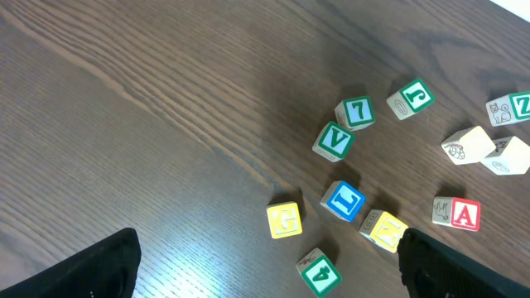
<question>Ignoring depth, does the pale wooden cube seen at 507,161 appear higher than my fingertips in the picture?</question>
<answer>Yes.</answer>
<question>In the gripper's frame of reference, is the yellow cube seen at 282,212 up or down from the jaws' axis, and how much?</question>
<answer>The up/down offset of the yellow cube seen at 282,212 from the tool axis, in the gripper's frame, is 0.098 m down.</answer>
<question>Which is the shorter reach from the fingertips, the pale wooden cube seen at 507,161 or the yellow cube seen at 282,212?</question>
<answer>Should be the yellow cube.</answer>
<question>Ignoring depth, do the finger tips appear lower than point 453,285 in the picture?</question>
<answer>No.</answer>
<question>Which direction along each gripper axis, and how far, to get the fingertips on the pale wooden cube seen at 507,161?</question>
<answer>Shift 0.253 m right, 0.062 m down and 0.176 m forward.</answer>
